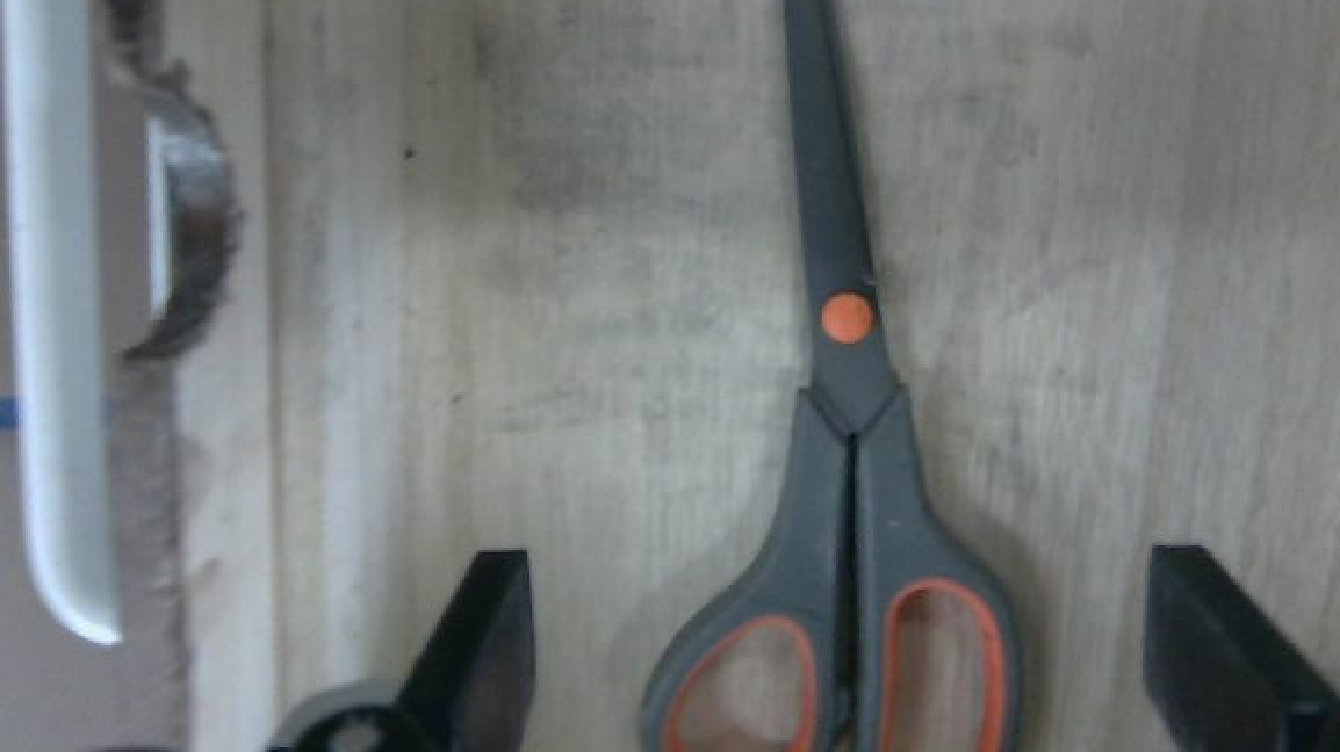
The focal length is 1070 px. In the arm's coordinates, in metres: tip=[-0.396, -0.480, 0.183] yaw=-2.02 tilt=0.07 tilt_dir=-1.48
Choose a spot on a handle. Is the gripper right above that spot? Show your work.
Handle: pixel (786, 595)
Going straight down, the gripper lands at: (805, 572)
Offset right in the image ≈ -0.003 m
Offset up in the image ≈ -0.005 m
Image right, in the arm's axes = (cos(yaw), sin(yaw)) = (cos(-2.02), sin(-2.02)) = (-0.434, -0.901)
Image up, in the arm's axes = (-sin(yaw), cos(yaw)) = (0.901, -0.434)
Move = offset right × image right + offset up × image up = -0.003 × (-0.434, -0.901) + (-0.005) × (0.901, -0.434) = (-0.003, 0.005) m
Goal = tip + move = (-0.396, -0.480) + (-0.003, 0.005) = (-0.399, -0.475) m
Length of the move = √((-0.003)² + 0.005²) = 0.006 m
Lined up (within 0.02 m)? 0.006 < 0.02, so yes
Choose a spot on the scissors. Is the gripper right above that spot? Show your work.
Scissors: pixel (853, 553)
Going straight down, the gripper lands at: (805, 572)
Offset right in the image ≈ 0.009 m
Offset up in the image ≈ 0.002 m
Image right, in the arm's axes = (cos(yaw), sin(yaw)) = (cos(-2.02), sin(-2.02)) = (-0.434, -0.901)
Image up, in the arm's axes = (-sin(yaw), cos(yaw)) = (0.901, -0.434)
Move = offset right × image right + offset up × image up = 0.009 × (-0.434, -0.901) + 0.002 × (0.901, -0.434) = (-0.002, -0.009) m
Goal = tip + move = (-0.396, -0.480) + (-0.002, -0.009) = (-0.398, -0.489) m
Length of the move = √((-0.002)² + (-0.009)²) = 0.009 m
Lined up (within 0.02 m)? 0.009 < 0.02, so yes
